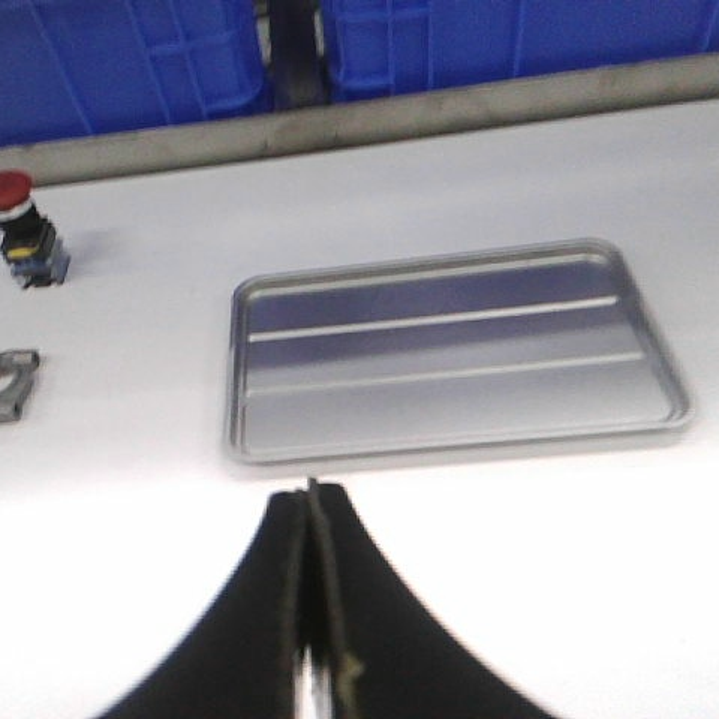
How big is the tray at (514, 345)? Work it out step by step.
Actual size ≈ 23.5 cm
Opposite edges: (230, 370), (656, 332)
Size in pixels = √((656 − 230)² + (370 − 332)²) = 428 px
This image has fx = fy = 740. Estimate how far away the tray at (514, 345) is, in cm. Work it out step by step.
Depth = focal length × actual size / size in pixels = 740 × 23.5 / 428 = 40.6 cm
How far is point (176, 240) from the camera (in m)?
0.530
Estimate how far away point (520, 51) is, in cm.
54.5
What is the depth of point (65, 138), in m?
0.593
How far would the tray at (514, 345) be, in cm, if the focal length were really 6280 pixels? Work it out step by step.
Depth = focal length × actual size / size in pixels = 6280 × 23.5 / 428 = 344.8 cm
